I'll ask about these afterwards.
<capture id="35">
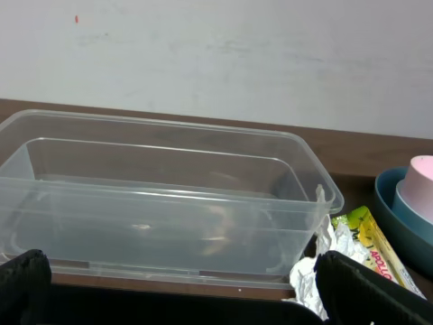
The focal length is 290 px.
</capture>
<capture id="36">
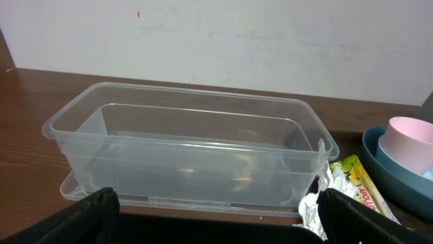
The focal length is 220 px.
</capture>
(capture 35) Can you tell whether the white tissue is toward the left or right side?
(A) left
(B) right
(B)

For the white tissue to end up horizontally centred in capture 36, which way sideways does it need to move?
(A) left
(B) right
(A)

